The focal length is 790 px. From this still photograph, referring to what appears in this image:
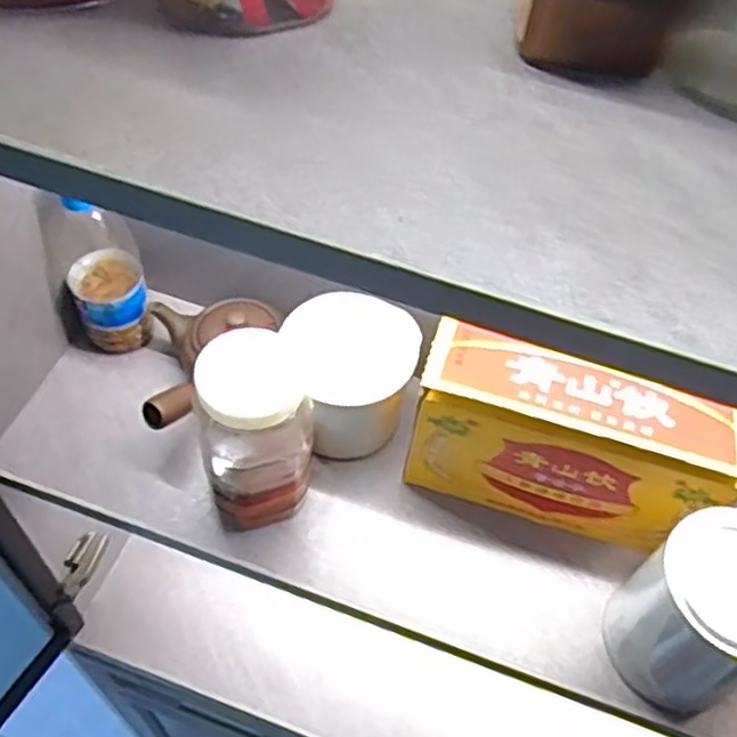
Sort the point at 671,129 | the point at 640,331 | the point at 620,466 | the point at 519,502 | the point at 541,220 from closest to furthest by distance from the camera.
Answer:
the point at 640,331
the point at 541,220
the point at 671,129
the point at 620,466
the point at 519,502

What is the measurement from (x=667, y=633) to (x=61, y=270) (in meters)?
0.55

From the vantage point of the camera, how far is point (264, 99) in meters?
0.34

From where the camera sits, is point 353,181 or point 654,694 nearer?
point 353,181

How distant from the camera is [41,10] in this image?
1.220 feet

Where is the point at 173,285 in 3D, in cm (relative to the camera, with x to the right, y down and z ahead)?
(-17.2, -7.3, 69.8)

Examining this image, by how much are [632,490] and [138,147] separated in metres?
0.43

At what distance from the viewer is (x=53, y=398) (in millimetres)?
680

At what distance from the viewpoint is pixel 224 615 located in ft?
3.06

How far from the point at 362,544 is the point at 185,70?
0.39 m

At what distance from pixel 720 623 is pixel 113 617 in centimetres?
69.8

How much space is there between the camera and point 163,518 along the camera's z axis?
632mm

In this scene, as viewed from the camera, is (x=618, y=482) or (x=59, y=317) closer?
(x=618, y=482)

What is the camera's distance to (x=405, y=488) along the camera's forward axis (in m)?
0.65

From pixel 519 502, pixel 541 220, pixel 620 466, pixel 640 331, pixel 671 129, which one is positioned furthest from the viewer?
pixel 519 502

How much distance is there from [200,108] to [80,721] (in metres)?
1.50

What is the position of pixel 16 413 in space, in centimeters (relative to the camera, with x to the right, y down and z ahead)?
(-29.6, 3.8, 66.5)

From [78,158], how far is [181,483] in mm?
374

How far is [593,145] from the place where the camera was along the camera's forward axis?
34.0cm

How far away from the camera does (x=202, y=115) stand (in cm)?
33.7

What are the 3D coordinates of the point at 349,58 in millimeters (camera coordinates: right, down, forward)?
(-9, -145, 370)

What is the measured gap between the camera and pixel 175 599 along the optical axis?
943 mm

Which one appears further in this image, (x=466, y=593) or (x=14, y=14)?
(x=466, y=593)
